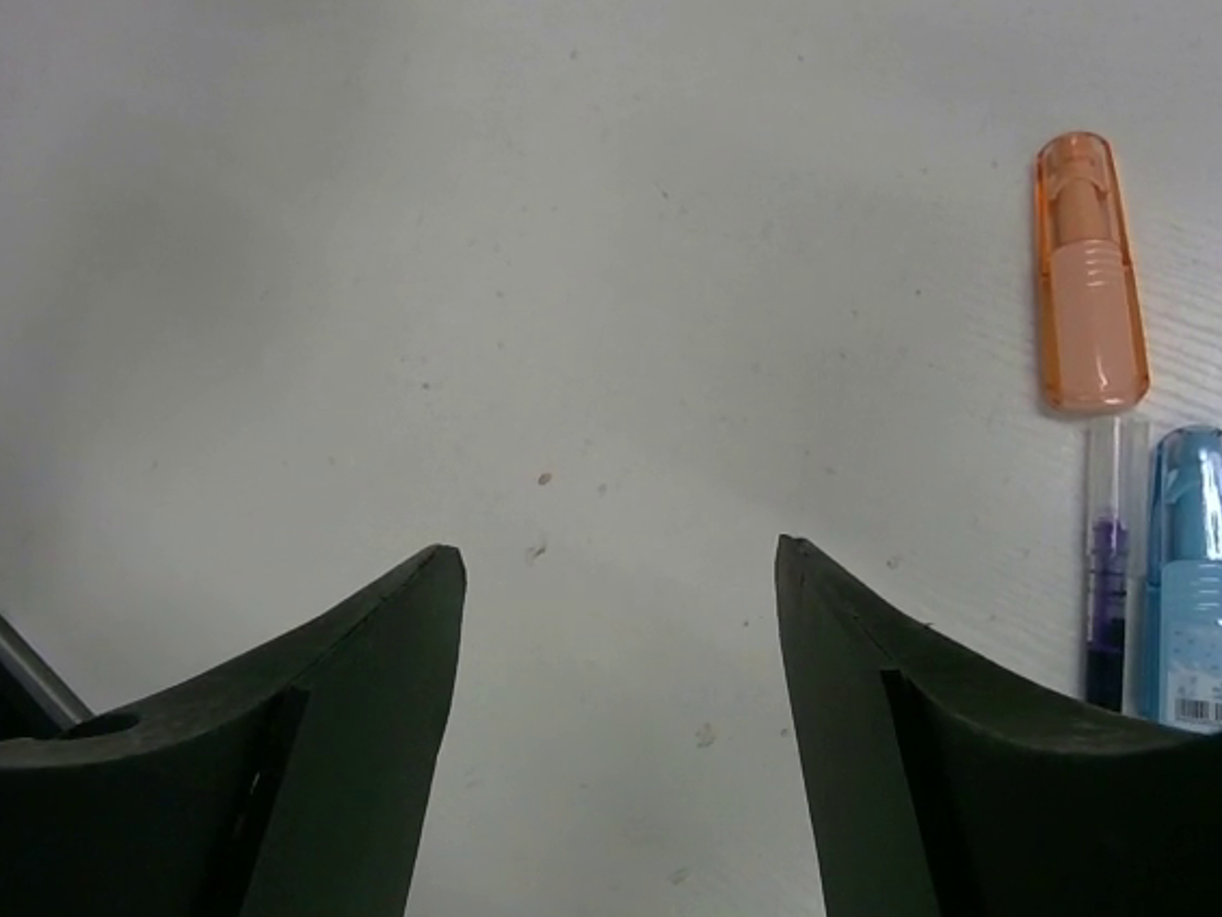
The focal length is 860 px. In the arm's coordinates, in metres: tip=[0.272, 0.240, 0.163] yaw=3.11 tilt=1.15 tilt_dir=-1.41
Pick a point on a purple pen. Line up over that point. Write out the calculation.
Purple pen: at (1110, 552)
Spot straight below the gripper: (811, 601)
Gap right in the picture ≈ 0.086 m
Gap up in the picture ≈ 0.010 m
Picture right, in the arm's axes = (cos(yaw), sin(yaw)) = (cos(3.11), sin(3.11)) = (-1.000, 0.032)
Picture up, in the arm's axes = (-sin(yaw), cos(yaw)) = (-0.032, -1.000)
Move = gap right × picture right + gap up × picture up = 0.086 × (-1.000, 0.032) + 0.010 × (-0.032, -1.000) = (-0.086, -0.007) m
Goal = tip + move = (0.272, 0.240) + (-0.086, -0.007) = (0.186, 0.233) m
Length of the move = √((-0.086)² + (-0.007)²) = 0.086 m
Lined up already (within 0.02 m)? 0.086 ≥ 0.02, so no
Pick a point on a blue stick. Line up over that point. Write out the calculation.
Blue stick: at (1197, 574)
Spot straight below the gripper: (811, 601)
Gap right in the picture ≈ 0.105 m
Gap up in the picture ≈ 0.002 m
Picture right, in the arm's axes = (cos(yaw), sin(yaw)) = (cos(3.11), sin(3.11)) = (-1.000, 0.032)
Picture up, in the arm's axes = (-sin(yaw), cos(yaw)) = (-0.032, -1.000)
Move = gap right × picture right + gap up × picture up = 0.105 × (-1.000, 0.032) + 0.002 × (-0.032, -1.000) = (-0.105, 0.001) m
Goal = tip + move = (0.272, 0.240) + (-0.105, 0.001) = (0.167, 0.241) m
Length of the move = √((-0.105)² + 0.001²) = 0.105 m
Lined up already (within 0.02 m)? 0.105 ≥ 0.02, so no
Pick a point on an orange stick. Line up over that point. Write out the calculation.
Orange stick: at (1091, 271)
Spot straight below the gripper: (811, 601)
Gap right in the picture ≈ 0.090 m
Gap up in the picture ≈ 0.088 m
Picture right, in the arm's axes = (cos(yaw), sin(yaw)) = (cos(3.11), sin(3.11)) = (-1.000, 0.032)
Picture up, in the arm's axes = (-sin(yaw), cos(yaw)) = (-0.032, -1.000)
Move = gap right × picture right + gap up × picture up = 0.090 × (-1.000, 0.032) + 0.088 × (-0.032, -1.000) = (-0.093, -0.085) m
Goal = tip + move = (0.272, 0.240) + (-0.093, -0.085) = (0.179, 0.155) m
Length of the move = √((-0.093)² + (-0.085)²) = 0.126 m
Lined up already (within 0.02 m)? 0.126 ≥ 0.02, so no
